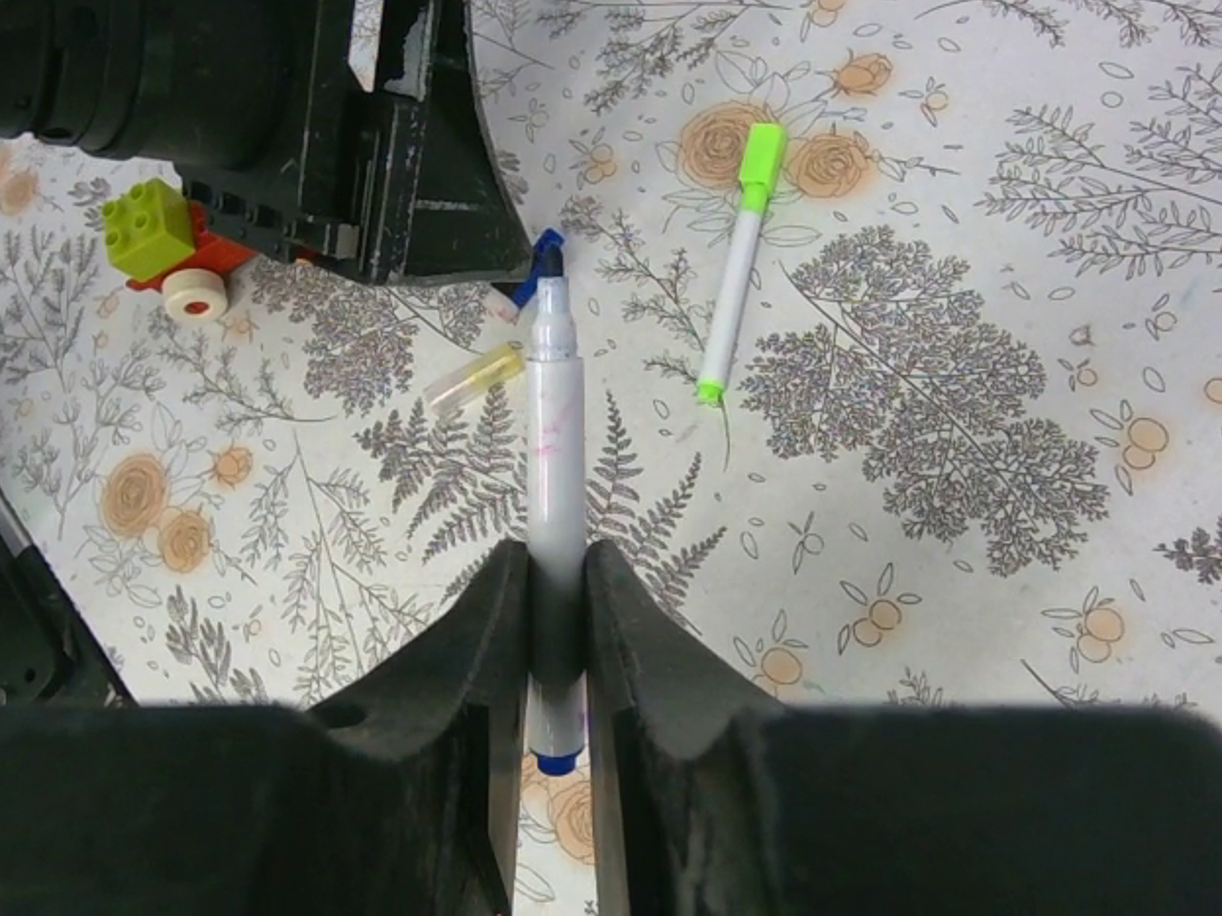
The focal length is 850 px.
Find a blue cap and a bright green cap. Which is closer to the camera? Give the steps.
Blue cap: at (561, 760), depth ≈ 13.7 cm
Bright green cap: at (763, 150), depth ≈ 31.1 cm
Compare the depths: 13.7 < 31.1
Closer: blue cap
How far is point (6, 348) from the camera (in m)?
0.449
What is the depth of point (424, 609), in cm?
32.6
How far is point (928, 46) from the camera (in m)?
0.314
